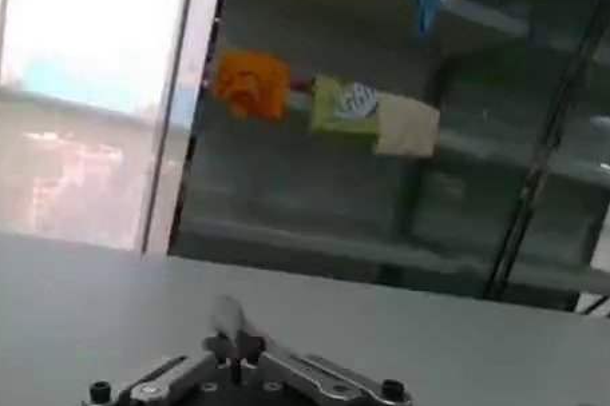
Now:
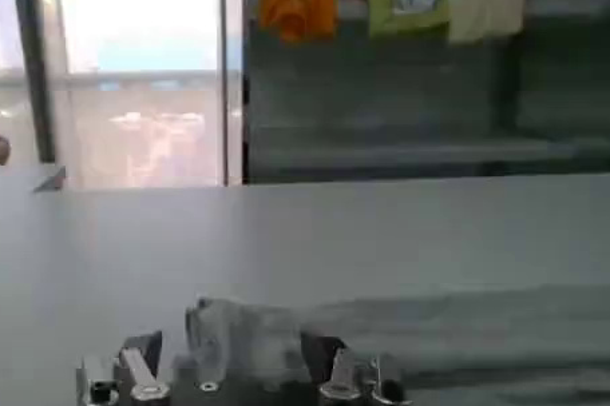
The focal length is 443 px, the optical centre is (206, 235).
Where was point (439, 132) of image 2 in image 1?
[351, 227]
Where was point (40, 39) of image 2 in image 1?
out of view
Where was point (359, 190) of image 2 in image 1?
[299, 287]
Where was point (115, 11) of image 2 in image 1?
[65, 35]
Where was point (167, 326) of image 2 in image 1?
out of view
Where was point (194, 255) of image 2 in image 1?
[139, 351]
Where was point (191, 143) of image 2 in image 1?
[116, 185]
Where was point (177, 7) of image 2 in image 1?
[130, 49]
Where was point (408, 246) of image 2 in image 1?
[359, 370]
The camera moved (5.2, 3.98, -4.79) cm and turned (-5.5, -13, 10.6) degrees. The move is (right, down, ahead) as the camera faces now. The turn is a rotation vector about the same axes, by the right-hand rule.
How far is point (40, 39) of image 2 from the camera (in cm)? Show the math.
Same point in image 1: out of view, so can't triangulate
Depth by eye: about 160.9 cm
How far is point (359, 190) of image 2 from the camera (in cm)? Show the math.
Same point in image 1: (299, 287)
Lens distortion: small
With the camera's turn undone = (299, 287) rotated by (5.5, 13, -10.6) degrees = (415, 218)
Shift in x = 415 - 359 = 56 px
Pixels from centre = 415 - 206 = 209 px
Depth = (focal length * move right - pixels from centre * move ahead) / shift = (443 * 5.2 - 209 * (-4.79)) / 56 = (2303.6 - (-1001.11)) / 56 = 3304.71 / 56 = 59.0 cm
